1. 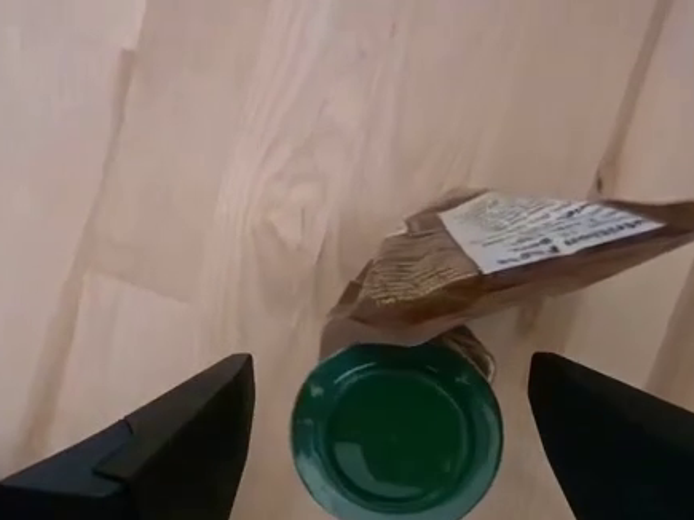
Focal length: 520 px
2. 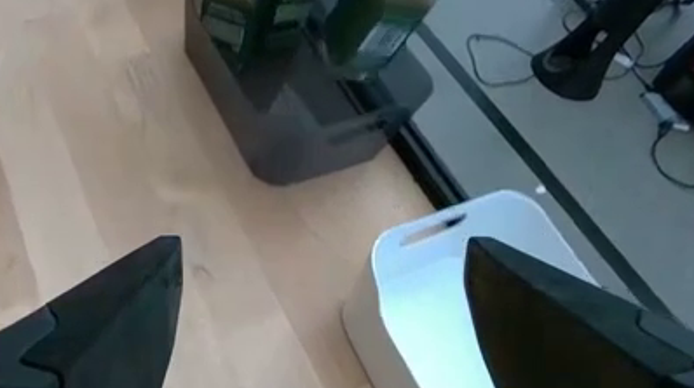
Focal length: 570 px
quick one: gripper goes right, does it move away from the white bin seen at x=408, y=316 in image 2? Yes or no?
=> no
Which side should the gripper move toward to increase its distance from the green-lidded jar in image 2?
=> left
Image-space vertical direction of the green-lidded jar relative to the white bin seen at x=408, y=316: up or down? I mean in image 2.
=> up
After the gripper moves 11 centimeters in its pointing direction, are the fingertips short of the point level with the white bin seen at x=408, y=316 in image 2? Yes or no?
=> yes
